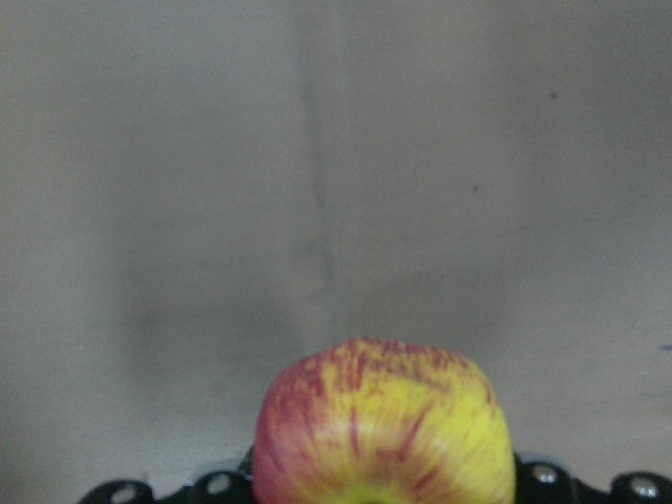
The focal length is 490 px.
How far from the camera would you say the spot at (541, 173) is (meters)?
That's 0.193 m.

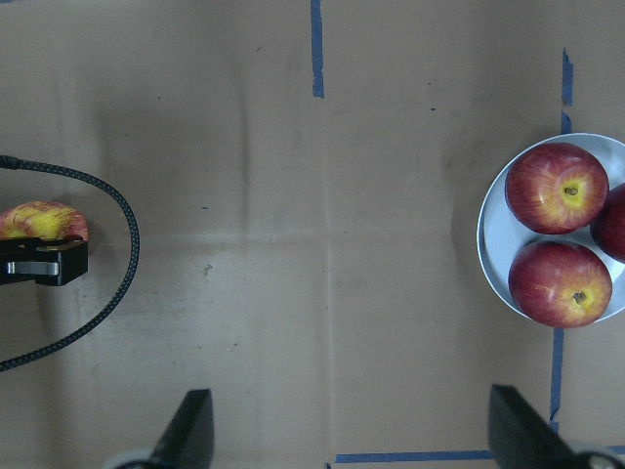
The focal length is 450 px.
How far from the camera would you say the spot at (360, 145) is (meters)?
That's 0.434 m.

